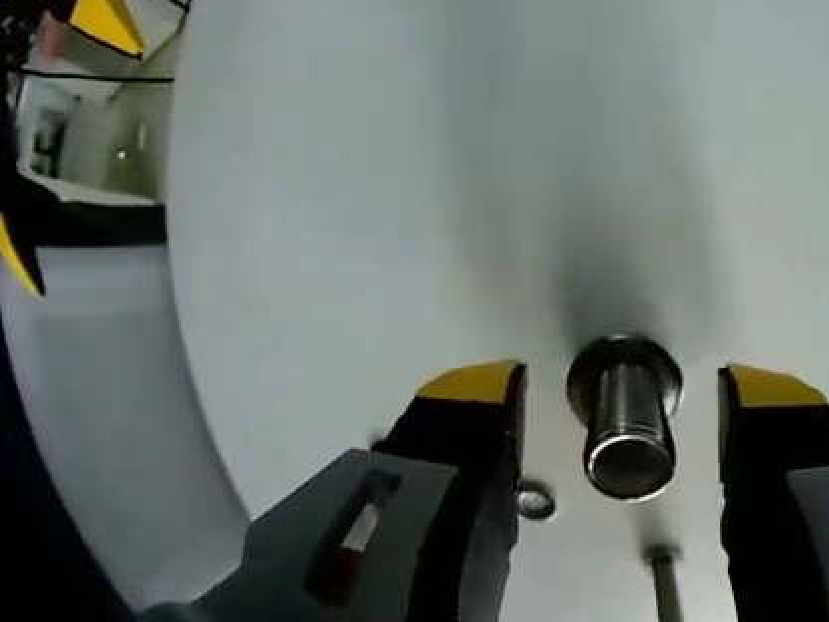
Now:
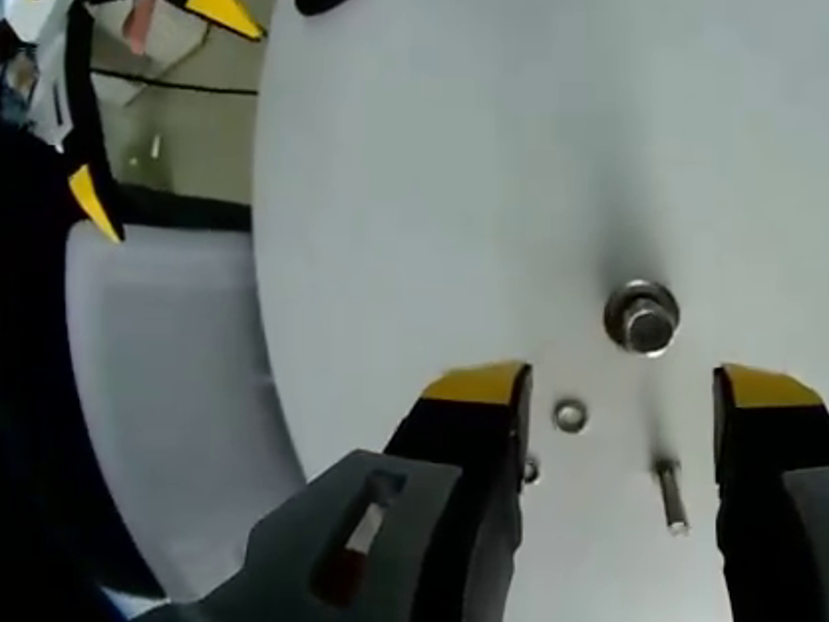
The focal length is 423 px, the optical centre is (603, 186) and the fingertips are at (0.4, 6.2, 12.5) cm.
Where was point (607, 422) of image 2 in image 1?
[580, 510]
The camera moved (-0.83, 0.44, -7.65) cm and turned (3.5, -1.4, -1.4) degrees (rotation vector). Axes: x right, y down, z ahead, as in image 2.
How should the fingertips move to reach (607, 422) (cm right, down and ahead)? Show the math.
In image 1: (580, 510)
Lens distortion: too large to triangulate
Estimated depth ≈ 20.2 cm
Right of the camera ≈ 0.2 cm
Down from the camera ≈ 12.7 cm
From the fingertips = (right, down, depth) - fingertips = (0.2, 12.7, 20.2) - (0.4, 6.2, 12.5) = (-0.2, 6.5, 7.7) cm
Between the fingers? no
